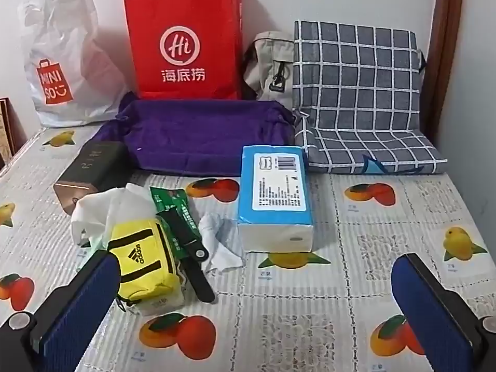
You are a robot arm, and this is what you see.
[request] As a diptych made by cutting this image in two, which panel shows the yellow pouch, right or left?
1. right
2. left
[reply] 2.
[request] Which direction, right or left as seen in the image, should the blue tissue pack be nudged to get it farther from the yellow pouch?
1. right
2. left
[reply] 1.
[request] From the camera, which is not to the right of the other, the blue tissue pack or the green packet at pixel (165, 198)?
1. the green packet
2. the blue tissue pack
[reply] 1.
